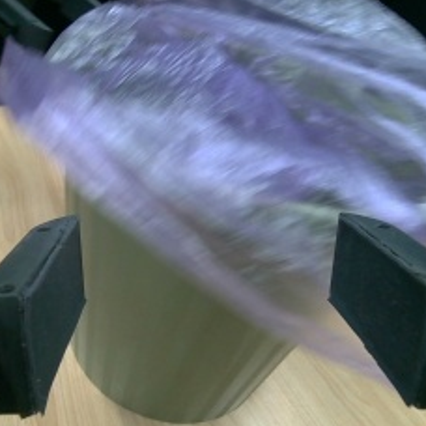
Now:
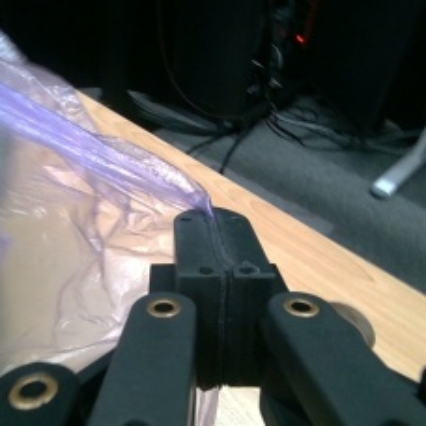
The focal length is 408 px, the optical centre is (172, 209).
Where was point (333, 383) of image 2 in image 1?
on the gripper
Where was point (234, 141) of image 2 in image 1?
hidden
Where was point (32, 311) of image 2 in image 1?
hidden
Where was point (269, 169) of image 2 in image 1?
hidden
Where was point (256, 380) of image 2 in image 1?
on the gripper
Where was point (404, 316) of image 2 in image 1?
out of view
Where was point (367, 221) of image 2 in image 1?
out of view
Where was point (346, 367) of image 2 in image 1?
on the gripper
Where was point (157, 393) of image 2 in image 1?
on the gripper
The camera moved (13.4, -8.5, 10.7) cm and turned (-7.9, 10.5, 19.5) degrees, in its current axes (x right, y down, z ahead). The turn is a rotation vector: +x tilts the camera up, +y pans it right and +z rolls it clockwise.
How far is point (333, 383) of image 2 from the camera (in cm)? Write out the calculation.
Match in image 1: it moves with the camera, so can't triangulate
Depth by eye ≈ 5.3 cm
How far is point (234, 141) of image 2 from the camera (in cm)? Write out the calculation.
Match in image 1: hidden, so can't triangulate
Depth by eye ≈ 174.5 cm
